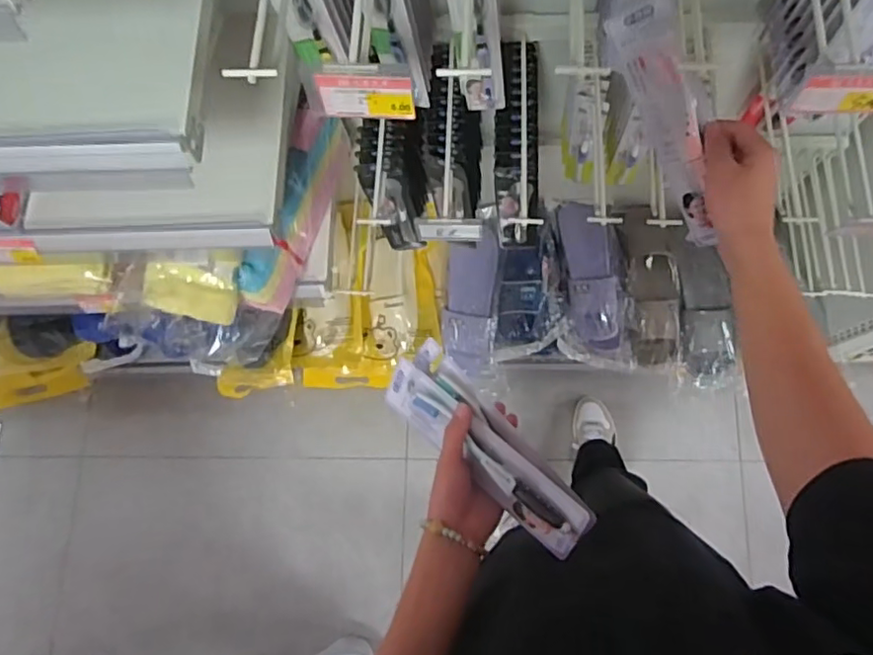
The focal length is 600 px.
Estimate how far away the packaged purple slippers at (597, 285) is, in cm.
132.2
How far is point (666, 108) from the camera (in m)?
0.535
